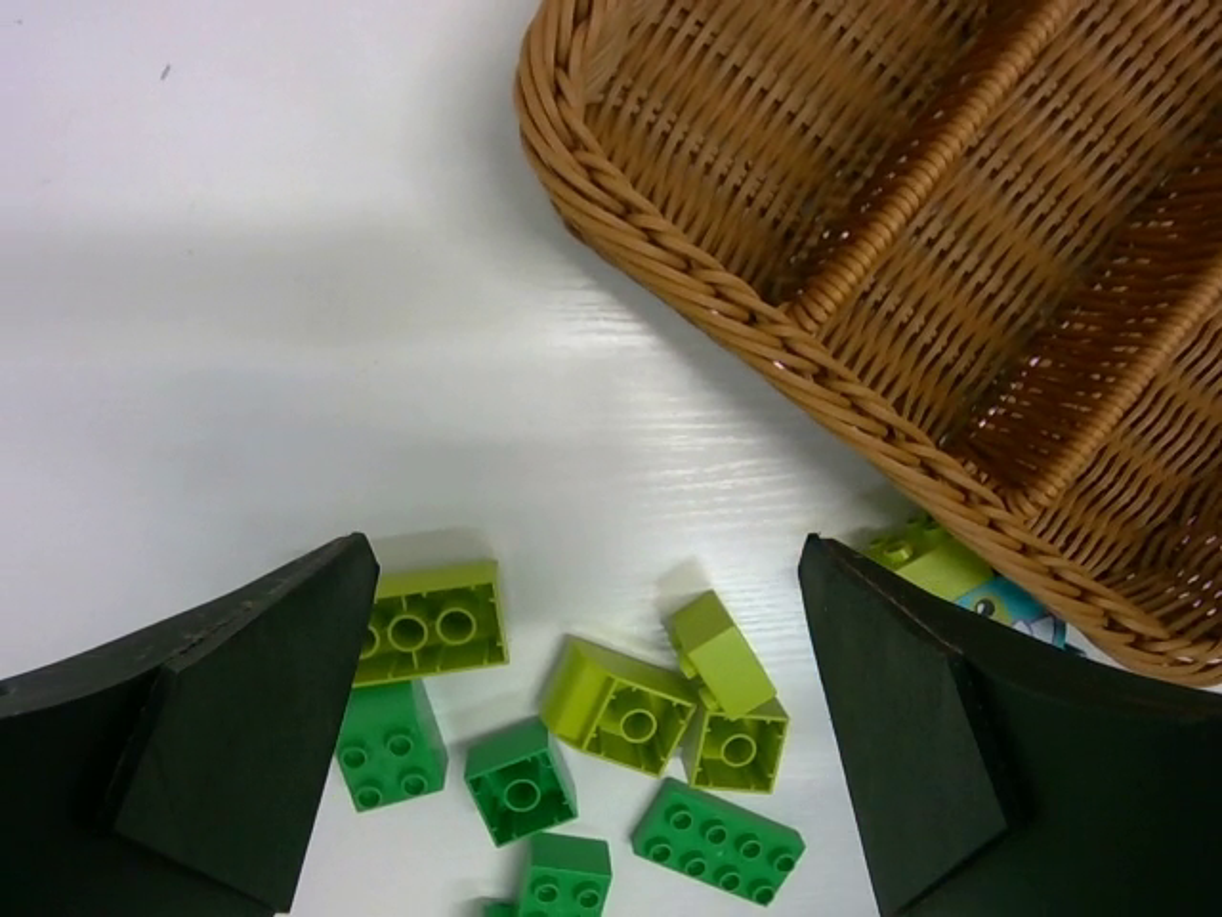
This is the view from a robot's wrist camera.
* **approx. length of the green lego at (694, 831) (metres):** 0.065
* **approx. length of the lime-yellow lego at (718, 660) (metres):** 0.042
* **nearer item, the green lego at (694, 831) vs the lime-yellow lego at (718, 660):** lime-yellow lego
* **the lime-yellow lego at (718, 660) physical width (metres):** 0.023
